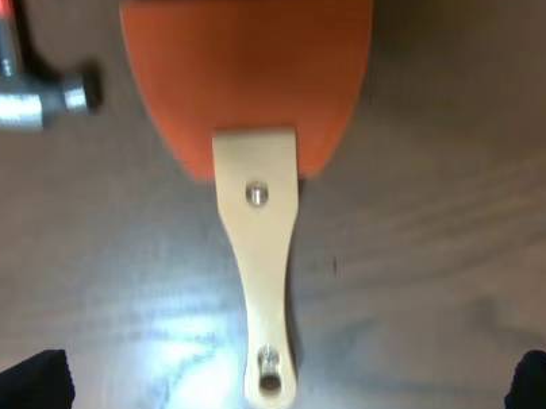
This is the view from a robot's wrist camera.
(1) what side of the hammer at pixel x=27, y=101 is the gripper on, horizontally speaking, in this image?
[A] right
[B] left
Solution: [A]
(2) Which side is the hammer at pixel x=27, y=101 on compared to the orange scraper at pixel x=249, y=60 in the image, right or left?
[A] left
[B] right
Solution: [A]
